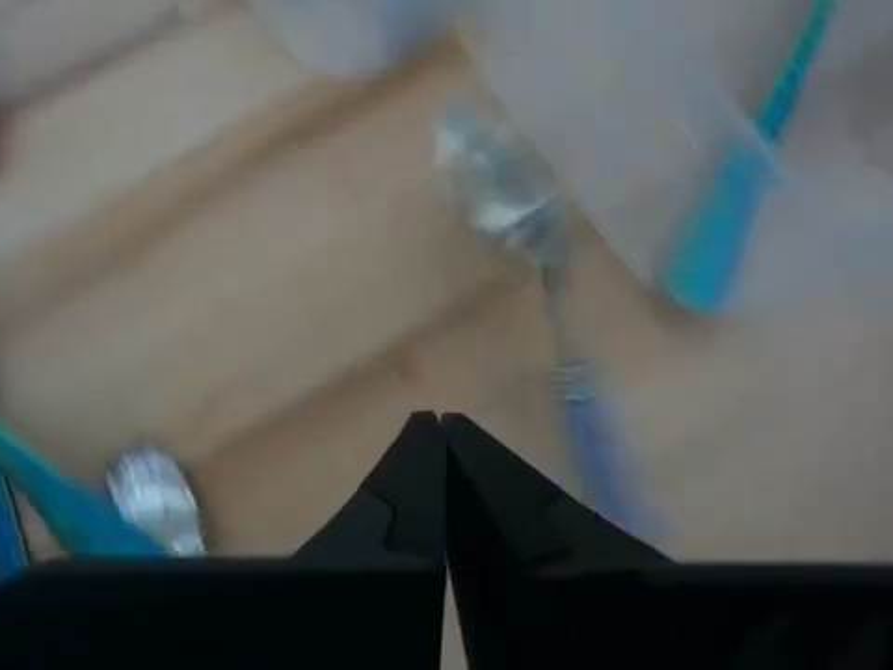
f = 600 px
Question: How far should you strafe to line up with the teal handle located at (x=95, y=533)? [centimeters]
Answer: Left by 9.0 cm.

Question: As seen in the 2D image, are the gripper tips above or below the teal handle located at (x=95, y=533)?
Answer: Above.

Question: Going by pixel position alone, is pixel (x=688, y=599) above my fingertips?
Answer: No.

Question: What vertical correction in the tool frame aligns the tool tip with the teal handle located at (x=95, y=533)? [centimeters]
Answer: Down by 4.9 cm.

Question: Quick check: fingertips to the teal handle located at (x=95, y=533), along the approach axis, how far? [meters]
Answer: ~0.037 m.

